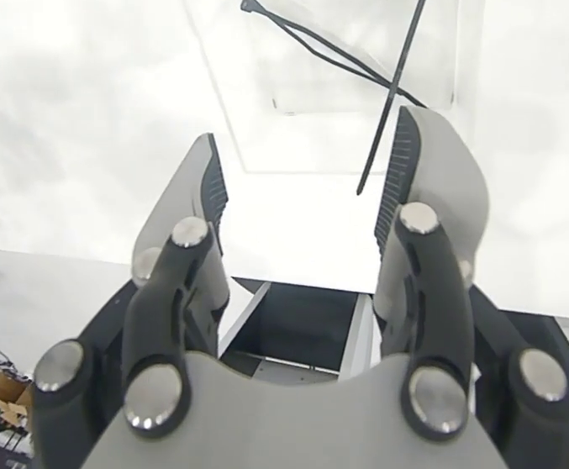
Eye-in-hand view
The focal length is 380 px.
From where the picture was taken, the surface at (x=47, y=128) is about 24.6 cm away.
The distance separating the surface at (x=495, y=254) and the surface at (x=127, y=241) is roughly 27.8 cm.
As the crow flies, the surface at (x=503, y=34) to the surface at (x=550, y=418) is 12.4 cm.
The straight-line distance between the surface at (x=339, y=88) and the surface at (x=47, y=128) is 20.1 cm.
Seen from the camera, of the surface at (x=550, y=418) and the surface at (x=503, y=34) the further one is the surface at (x=503, y=34).
The z-distance from the camera to the surface at (x=281, y=45) is 15.4 cm.
The estimated depth of the surface at (x=495, y=254) from the camera is 22.4 cm.
